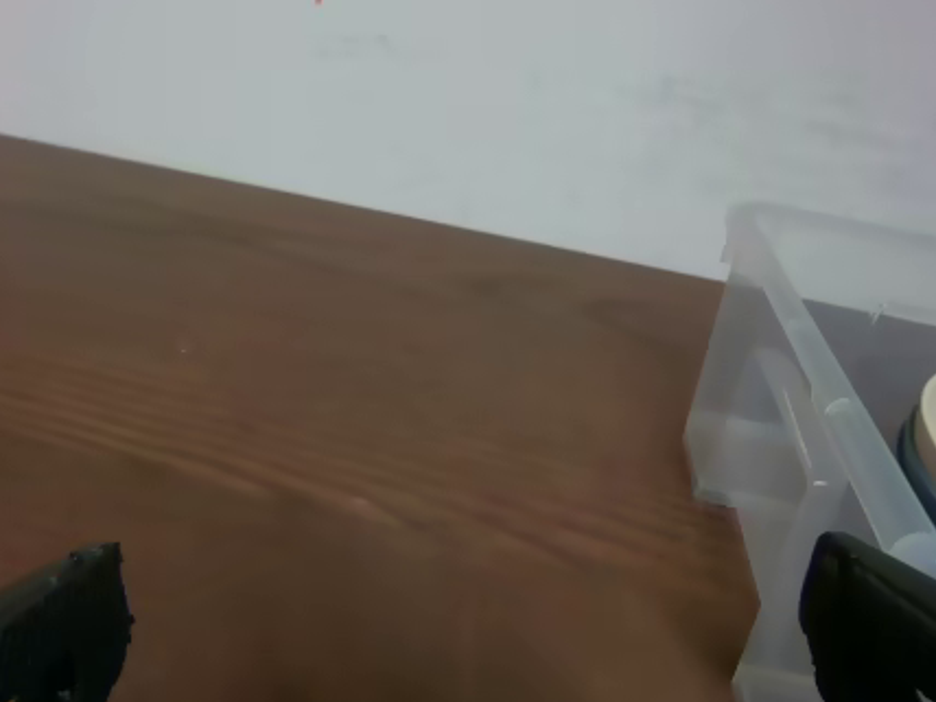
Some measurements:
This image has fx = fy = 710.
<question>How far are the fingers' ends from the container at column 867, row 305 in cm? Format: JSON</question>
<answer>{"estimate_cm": 36.6}</answer>
